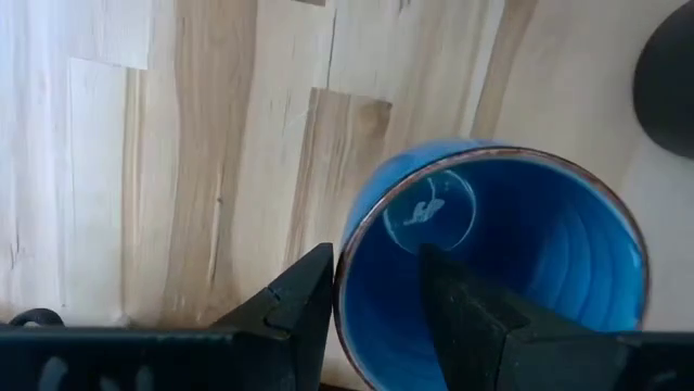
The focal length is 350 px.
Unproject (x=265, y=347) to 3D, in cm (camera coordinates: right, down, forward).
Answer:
(-1.0, 1.7, 4.1)

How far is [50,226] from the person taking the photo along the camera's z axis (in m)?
0.209

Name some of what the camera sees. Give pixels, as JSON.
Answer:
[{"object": "blue mug", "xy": [488, 273]}]

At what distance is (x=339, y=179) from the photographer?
0.196 metres

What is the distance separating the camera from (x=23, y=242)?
21.2 centimetres

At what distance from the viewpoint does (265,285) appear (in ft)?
0.699

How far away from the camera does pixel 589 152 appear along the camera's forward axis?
18.8cm

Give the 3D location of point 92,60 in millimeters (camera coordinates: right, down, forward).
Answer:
(-137, -74, 185)

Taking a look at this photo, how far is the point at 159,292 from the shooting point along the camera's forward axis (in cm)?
21.7

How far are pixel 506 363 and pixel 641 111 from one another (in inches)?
7.31

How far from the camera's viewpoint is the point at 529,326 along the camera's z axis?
0.060 meters

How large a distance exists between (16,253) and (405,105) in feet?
0.818

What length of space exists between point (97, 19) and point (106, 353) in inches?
8.31

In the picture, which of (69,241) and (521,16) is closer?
(521,16)

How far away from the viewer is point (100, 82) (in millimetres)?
188

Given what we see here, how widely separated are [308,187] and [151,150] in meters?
0.091

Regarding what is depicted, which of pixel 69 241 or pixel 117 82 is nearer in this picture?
pixel 117 82

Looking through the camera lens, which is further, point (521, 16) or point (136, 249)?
point (136, 249)
